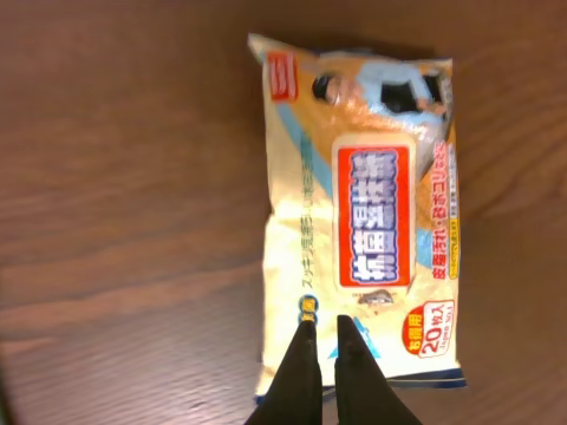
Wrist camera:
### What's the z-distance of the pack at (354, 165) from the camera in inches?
8.5 inches.

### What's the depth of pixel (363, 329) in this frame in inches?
8.5 inches.

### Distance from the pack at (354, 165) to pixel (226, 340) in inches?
5.4 inches.

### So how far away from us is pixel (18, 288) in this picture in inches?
9.4 inches.

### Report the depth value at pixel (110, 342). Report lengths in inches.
9.6 inches.

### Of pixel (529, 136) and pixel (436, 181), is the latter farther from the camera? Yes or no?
No.

